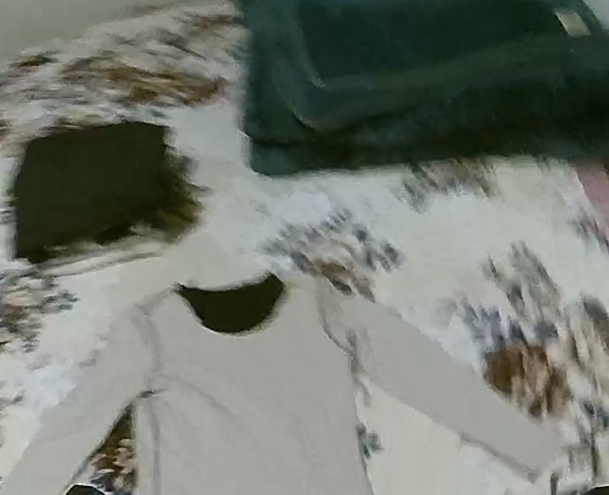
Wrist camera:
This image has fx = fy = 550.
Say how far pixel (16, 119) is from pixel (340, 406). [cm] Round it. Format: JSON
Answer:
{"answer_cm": 127}
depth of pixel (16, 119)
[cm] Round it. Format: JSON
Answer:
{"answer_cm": 144}
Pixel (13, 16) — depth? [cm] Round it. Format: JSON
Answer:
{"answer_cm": 183}
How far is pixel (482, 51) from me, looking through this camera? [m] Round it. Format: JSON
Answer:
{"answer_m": 0.98}
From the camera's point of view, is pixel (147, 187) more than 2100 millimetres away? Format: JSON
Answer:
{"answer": false}
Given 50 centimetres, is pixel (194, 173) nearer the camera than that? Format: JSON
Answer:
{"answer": false}
